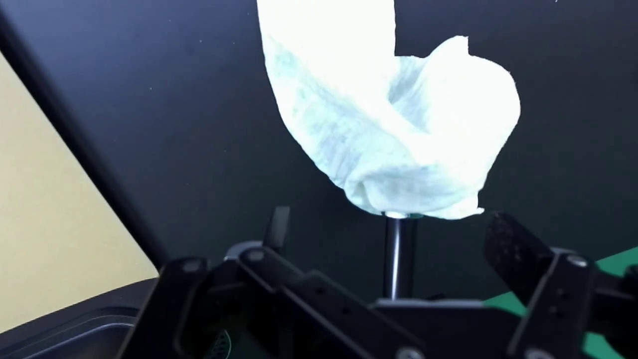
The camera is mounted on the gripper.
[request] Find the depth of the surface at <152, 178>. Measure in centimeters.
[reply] 37.8cm
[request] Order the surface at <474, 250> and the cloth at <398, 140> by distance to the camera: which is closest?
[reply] the cloth at <398, 140>
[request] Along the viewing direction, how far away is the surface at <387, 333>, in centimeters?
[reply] 7.4cm
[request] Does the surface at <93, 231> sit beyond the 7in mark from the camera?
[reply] yes
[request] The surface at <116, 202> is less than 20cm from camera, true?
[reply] no
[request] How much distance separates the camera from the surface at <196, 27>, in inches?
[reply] 12.9in
